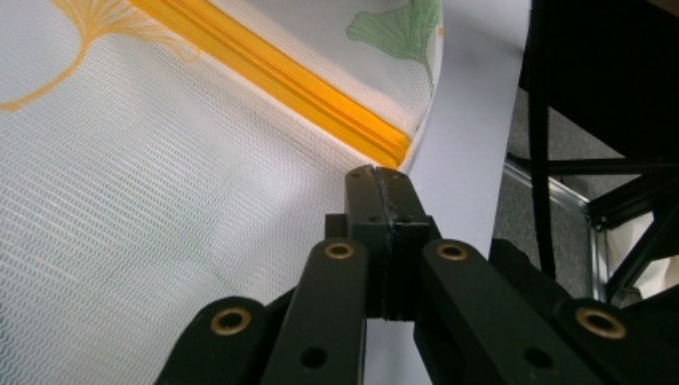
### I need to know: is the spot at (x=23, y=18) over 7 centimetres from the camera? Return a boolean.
true

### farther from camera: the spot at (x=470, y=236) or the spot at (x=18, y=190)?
the spot at (x=470, y=236)

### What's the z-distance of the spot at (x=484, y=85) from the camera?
approx. 16.5 centimetres

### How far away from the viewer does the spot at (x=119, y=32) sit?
approx. 11.4 centimetres

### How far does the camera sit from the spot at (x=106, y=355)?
approx. 7.3 centimetres

